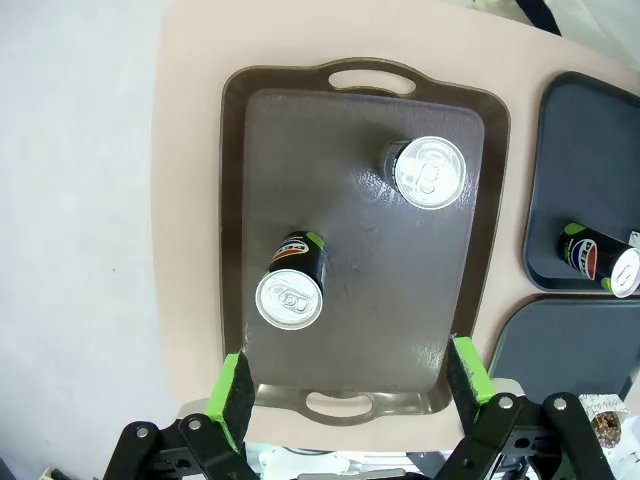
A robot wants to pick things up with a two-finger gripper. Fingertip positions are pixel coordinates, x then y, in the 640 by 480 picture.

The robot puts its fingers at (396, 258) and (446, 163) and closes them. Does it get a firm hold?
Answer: No

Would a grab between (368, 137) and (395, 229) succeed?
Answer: No

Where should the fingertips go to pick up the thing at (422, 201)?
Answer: [[404, 212], [437, 125]]

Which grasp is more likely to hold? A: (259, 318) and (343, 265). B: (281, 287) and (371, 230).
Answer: A

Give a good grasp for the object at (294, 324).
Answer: [[251, 272], [334, 296]]

